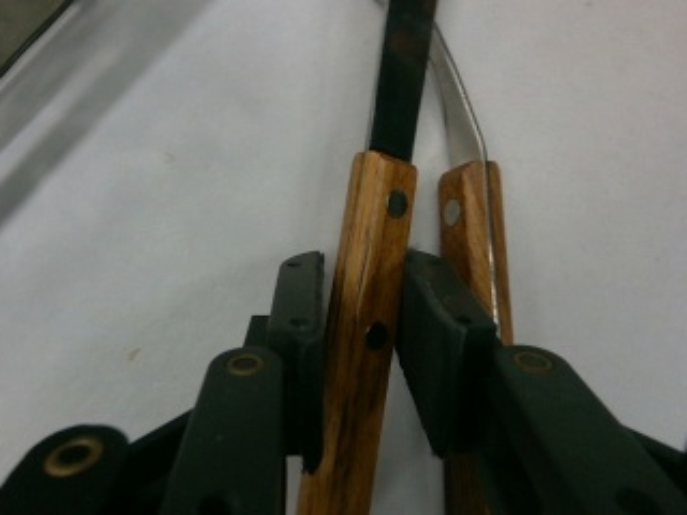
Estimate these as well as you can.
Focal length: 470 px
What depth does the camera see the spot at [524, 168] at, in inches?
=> I'd say 4.6 inches.
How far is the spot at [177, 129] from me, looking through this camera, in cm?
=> 11.2 centimetres.
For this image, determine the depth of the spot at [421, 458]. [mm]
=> 110 millimetres from the camera.
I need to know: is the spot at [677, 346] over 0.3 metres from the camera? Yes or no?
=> No.
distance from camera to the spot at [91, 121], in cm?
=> Close to 11.2 centimetres.
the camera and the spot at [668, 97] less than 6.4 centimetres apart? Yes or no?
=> No.
